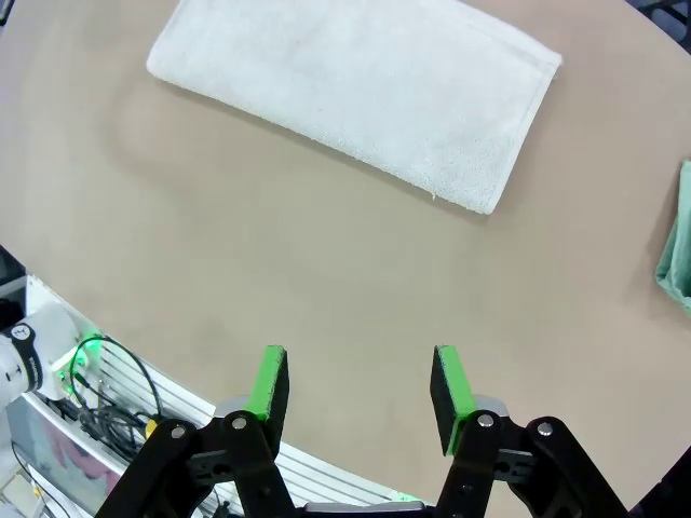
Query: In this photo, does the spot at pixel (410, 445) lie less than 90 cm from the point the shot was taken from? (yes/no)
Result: Yes
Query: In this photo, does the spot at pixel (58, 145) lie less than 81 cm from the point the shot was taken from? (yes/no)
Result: Yes
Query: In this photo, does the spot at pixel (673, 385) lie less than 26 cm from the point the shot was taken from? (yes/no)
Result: No
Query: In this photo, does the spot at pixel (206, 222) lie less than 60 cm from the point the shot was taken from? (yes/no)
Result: Yes
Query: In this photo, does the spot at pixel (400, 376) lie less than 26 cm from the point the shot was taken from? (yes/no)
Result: No
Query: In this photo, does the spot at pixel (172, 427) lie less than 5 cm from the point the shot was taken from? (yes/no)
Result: No
